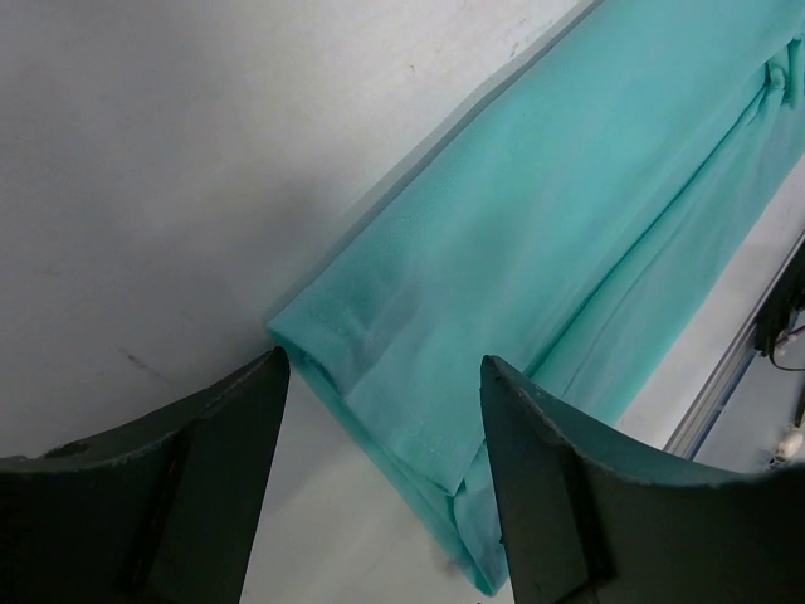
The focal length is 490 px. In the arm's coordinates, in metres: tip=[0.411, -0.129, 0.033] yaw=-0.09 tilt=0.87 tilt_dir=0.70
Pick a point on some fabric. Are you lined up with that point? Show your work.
Fabric: pixel (562, 238)
Going straight down, the gripper lands at: (361, 353)
Offset right in the picture ≈ 0.115 m
Offset up in the picture ≈ 0.023 m
Picture right, in the arm's axes = (cos(yaw), sin(yaw)) = (cos(-0.09), sin(-0.09)) = (0.996, -0.090)
Picture up, in the arm's axes = (-sin(yaw), cos(yaw)) = (0.090, 0.996)
Move = offset right * picture right + offset up * picture up = 0.115 * (0.996, -0.090) + 0.023 * (0.090, 0.996) = (0.117, 0.013) m
New position = tip + move = (0.411, -0.129) + (0.117, 0.013) = (0.528, -0.116) m
Length of the move = sqrt(0.117^2 + 0.013^2) = 0.118 m
Lined up (within 0.02 m)? 0.118 >= 0.02, so no
